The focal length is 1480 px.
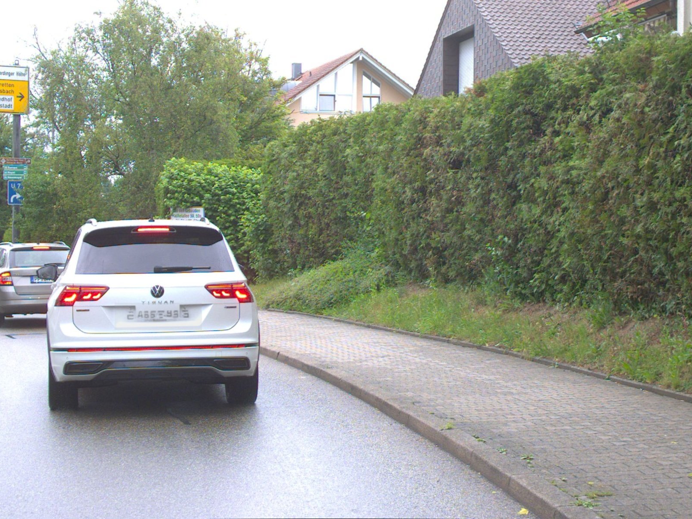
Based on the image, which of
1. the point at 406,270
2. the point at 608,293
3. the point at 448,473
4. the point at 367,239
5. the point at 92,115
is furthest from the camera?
the point at 92,115

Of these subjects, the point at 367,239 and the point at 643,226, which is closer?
the point at 643,226

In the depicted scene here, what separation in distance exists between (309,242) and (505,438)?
20.3 meters

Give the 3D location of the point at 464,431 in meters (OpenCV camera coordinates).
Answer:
(0.84, 1.21, 10.51)

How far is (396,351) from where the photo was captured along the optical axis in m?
17.6

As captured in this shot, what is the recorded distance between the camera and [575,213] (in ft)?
54.1

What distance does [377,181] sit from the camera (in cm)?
2635

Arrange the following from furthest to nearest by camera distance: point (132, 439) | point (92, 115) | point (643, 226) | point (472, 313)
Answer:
point (92, 115) → point (472, 313) → point (643, 226) → point (132, 439)

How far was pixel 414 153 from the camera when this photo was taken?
886 inches

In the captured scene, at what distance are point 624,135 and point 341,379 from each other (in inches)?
146

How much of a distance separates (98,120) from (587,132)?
2886cm

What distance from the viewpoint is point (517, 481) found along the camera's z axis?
28.3 feet

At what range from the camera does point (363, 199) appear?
27264 millimetres

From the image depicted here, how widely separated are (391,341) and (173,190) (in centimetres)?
1970

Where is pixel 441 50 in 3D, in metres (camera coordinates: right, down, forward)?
(3.53, -7.67, 54.75)

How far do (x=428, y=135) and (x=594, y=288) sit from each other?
6168mm

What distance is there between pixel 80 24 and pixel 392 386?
32016 millimetres

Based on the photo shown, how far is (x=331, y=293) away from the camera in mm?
25047

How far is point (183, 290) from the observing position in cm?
1194

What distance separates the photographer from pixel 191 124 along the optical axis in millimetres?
44270

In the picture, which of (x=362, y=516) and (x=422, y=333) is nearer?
(x=362, y=516)

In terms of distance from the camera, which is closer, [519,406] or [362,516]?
[362,516]

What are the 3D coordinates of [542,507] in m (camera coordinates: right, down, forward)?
(1.06, 1.33, 8.01)
